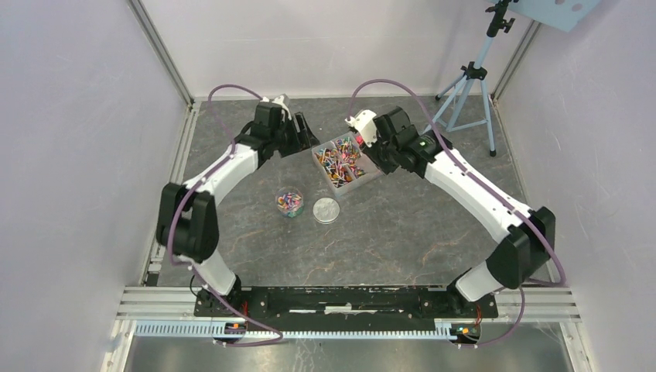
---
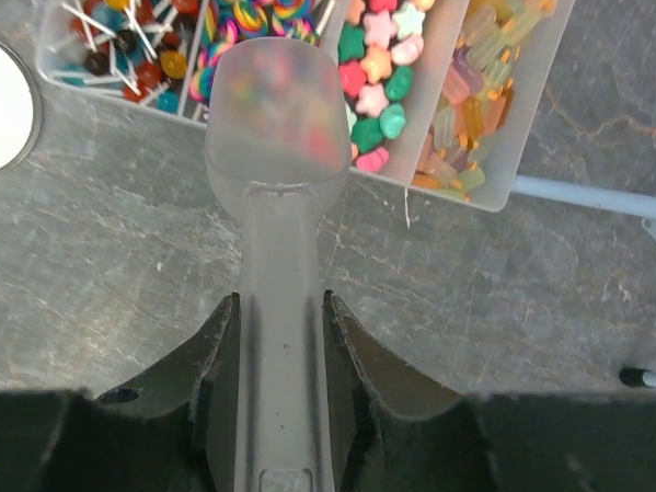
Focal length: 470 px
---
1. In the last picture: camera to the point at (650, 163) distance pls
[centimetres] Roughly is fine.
Around 44 cm
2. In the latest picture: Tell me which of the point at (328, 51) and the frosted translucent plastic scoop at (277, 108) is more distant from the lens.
The point at (328, 51)
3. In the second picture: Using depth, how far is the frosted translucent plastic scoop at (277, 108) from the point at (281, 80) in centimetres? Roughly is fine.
Around 1 cm
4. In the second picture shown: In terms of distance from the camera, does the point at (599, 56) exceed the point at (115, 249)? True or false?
True
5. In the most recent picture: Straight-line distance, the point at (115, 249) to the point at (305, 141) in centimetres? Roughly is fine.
Around 19 cm
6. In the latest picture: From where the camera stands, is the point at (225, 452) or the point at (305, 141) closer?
The point at (225, 452)
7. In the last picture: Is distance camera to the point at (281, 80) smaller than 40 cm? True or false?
True
